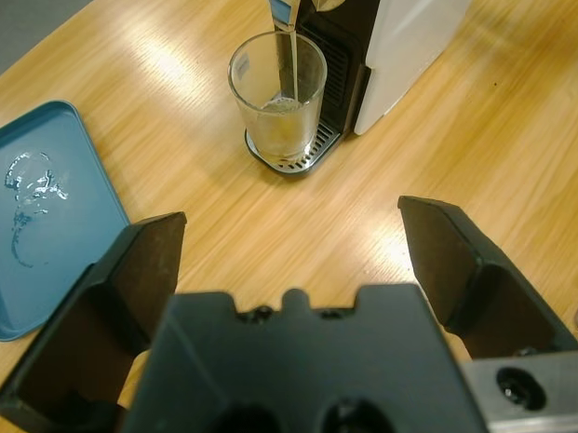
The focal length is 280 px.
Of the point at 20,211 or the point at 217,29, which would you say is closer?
the point at 20,211

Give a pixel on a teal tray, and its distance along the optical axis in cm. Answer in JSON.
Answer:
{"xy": [35, 215], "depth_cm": 29.8}

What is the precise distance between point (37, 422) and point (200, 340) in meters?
0.037

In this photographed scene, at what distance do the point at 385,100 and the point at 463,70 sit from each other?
0.135 meters

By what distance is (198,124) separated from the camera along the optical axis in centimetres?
32.6

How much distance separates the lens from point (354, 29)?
18.7cm

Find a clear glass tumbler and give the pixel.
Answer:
(278, 94)

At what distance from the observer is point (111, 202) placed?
298 millimetres

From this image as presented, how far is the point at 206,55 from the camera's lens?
0.356m

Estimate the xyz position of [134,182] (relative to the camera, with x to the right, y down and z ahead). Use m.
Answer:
(-0.169, -0.037, 0.307)

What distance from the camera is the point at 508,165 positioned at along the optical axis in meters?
0.295

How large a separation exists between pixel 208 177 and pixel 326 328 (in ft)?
0.918

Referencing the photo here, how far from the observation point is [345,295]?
0.260 metres

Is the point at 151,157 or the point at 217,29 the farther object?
the point at 217,29

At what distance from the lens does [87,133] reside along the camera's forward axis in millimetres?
321

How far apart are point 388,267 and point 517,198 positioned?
156 mm

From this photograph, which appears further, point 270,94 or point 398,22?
point 270,94

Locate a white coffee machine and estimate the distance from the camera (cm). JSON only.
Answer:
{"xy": [408, 38], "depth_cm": 21.4}

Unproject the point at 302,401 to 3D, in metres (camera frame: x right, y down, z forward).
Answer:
(0.002, 0.027, 0.039)

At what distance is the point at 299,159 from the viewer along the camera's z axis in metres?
0.275
